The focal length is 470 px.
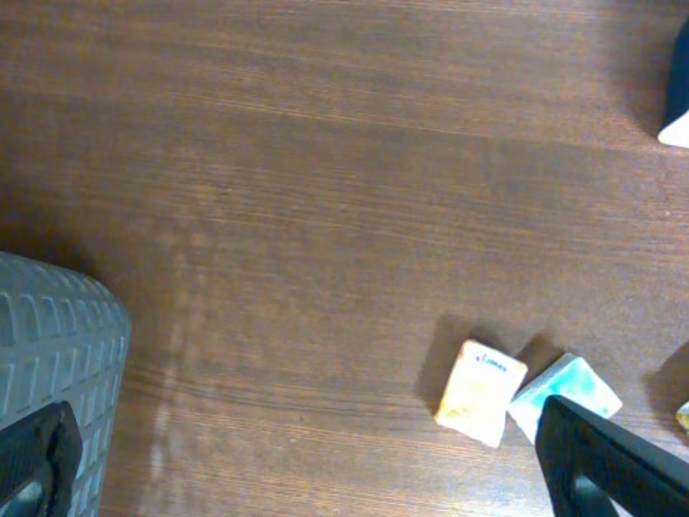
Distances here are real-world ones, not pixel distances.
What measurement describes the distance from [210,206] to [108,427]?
21.8 cm

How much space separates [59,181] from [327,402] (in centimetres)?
32.8

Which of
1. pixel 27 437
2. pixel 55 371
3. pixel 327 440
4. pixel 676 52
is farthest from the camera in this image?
pixel 676 52

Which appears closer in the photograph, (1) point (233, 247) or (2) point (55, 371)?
(2) point (55, 371)

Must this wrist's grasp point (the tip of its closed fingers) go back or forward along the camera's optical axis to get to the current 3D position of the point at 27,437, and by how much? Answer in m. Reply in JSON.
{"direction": "back", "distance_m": 0.020}

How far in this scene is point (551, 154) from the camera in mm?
445

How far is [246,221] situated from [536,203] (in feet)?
0.880

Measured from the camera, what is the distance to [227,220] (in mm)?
429

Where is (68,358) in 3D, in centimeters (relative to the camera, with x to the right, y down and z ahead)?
(-17.7, 6.4, 28.4)

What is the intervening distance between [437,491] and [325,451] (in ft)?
0.344

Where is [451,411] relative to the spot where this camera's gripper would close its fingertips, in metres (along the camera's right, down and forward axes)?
(0.097, 0.095, 0.304)

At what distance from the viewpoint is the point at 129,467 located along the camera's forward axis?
409mm

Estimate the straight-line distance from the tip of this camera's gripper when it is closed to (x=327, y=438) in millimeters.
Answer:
347

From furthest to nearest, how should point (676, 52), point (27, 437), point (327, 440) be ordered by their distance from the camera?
point (676, 52)
point (327, 440)
point (27, 437)

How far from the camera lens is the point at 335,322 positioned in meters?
0.425

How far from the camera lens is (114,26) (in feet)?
1.443

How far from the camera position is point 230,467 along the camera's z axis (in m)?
0.412

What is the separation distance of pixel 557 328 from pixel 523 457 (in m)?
0.119

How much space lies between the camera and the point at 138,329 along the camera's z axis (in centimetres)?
41.8

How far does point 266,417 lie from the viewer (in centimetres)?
41.7

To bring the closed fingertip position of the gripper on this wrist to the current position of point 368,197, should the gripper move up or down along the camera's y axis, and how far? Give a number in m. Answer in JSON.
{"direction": "up", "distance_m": 0.090}

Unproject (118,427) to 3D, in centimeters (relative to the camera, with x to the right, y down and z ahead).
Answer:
(-20.7, 15.5, 41.1)

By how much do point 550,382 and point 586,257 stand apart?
121 millimetres

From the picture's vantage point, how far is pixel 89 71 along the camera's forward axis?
43.5 cm

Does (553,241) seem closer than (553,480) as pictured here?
No

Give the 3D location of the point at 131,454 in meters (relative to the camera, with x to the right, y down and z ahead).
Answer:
(-0.194, 0.179, 0.409)

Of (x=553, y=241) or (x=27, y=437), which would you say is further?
(x=553, y=241)
